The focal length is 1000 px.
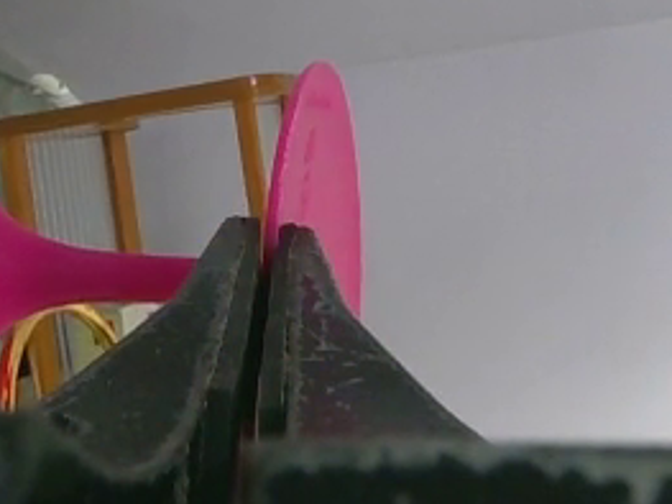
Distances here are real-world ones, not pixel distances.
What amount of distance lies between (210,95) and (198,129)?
1.424ft

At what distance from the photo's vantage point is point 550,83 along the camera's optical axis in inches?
32.86

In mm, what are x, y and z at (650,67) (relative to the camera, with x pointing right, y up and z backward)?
(259, 152, -814)

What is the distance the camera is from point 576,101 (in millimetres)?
829

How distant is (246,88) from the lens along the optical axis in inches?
19.13

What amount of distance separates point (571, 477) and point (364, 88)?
2.785 feet

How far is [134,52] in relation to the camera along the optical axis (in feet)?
2.731

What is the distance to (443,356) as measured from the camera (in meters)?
0.847

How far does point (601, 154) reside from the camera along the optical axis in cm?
82.1

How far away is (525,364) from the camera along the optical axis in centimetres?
83.1

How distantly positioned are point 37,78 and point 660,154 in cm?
53.4

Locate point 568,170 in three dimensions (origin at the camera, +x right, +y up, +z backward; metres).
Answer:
(0.192, 0.069, -0.828)

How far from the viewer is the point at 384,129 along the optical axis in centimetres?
87.0

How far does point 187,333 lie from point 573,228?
74.6 centimetres

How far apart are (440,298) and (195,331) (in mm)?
747

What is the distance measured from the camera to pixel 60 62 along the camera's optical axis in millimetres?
850

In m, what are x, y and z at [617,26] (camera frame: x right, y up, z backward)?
(0.234, 0.187, -0.819)
